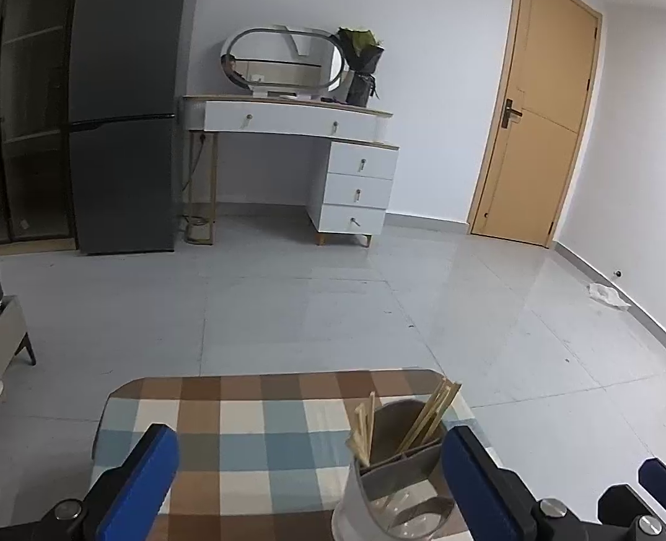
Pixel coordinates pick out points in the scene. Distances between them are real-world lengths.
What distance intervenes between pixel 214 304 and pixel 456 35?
2.077 m

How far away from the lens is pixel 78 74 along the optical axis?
1.162 metres

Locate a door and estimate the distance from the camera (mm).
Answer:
[533,116], 2304 mm

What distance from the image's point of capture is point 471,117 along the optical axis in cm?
223.6

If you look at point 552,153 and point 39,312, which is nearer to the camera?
point 39,312

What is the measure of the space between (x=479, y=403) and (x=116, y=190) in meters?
1.644

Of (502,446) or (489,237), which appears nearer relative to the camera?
(502,446)

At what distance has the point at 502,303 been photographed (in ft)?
5.766

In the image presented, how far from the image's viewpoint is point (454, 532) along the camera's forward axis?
1.237 feet

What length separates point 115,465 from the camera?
0.382 m

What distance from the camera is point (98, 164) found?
137.4cm

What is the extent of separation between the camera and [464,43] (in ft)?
6.501

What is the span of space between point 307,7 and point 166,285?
162.3 centimetres

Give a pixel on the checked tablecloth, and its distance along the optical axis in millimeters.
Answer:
(248, 468), 427 millimeters

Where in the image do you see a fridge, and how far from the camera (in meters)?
(130, 103), 1.302 meters

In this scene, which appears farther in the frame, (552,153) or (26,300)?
(552,153)

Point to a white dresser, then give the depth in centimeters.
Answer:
[359, 189], 182.5 centimeters

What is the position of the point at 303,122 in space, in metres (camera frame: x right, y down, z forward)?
(-0.120, -0.651, 1.586)

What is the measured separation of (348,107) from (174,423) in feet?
5.001

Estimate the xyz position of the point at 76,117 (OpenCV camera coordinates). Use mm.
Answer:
(-1034, -690, 1243)

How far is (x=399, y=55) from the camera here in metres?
1.958
